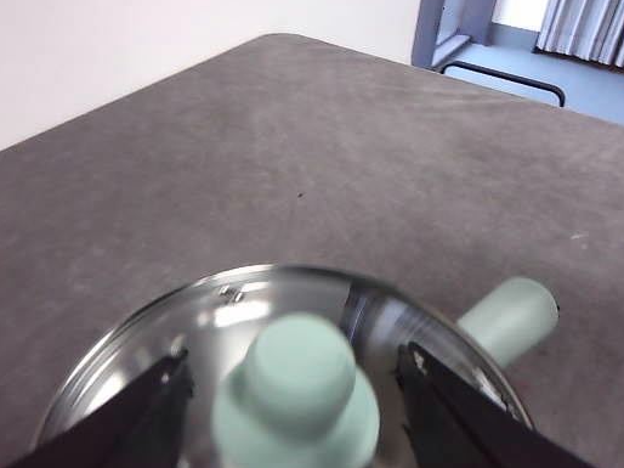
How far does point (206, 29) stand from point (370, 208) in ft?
1.356

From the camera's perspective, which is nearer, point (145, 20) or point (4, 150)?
point (4, 150)

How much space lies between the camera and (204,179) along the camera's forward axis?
1.838 feet

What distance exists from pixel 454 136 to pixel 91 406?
573mm

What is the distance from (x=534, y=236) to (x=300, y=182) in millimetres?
230

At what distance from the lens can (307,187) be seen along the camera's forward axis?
56.2cm

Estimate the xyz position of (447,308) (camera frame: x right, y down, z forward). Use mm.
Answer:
(107, 59, 440)

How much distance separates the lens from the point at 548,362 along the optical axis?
40.4 centimetres

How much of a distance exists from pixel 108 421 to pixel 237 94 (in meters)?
0.675

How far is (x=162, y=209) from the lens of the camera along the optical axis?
514 millimetres

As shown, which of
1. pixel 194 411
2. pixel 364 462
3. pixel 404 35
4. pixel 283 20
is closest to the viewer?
pixel 364 462

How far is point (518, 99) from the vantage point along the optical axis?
30.23 inches

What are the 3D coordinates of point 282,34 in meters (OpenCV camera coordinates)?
(-0.050, -0.333, 0.918)

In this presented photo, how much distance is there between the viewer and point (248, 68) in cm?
79.4

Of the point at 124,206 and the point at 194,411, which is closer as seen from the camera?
the point at 194,411

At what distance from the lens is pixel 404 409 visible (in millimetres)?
115

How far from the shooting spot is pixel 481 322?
0.269 metres

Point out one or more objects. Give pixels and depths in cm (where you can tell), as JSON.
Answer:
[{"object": "knob", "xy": [300, 406], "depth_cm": 14.6}, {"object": "glass", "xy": [143, 362]}]
